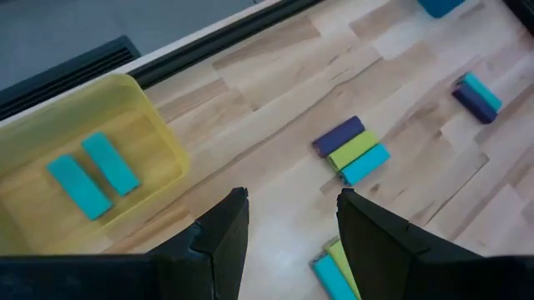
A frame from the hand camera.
If the yellow-green block @ x=362, y=142 is handed over to where the cyan block @ x=106, y=157 sits, which way does it travel in the image, left or right?
[1] right
[2] left
Answer: [2]
Which side of centre, left or right, is the only one the yellow tray @ x=45, y=225 is present in?
[1] right
[2] left
Answer: [2]
If the cyan block @ x=106, y=157 and the yellow-green block @ x=362, y=142 were accidentally swapped, on which side of the yellow-green block @ x=362, y=142 would the cyan block @ x=106, y=157 then be, right or left?
[1] left
[2] right
Answer: [2]
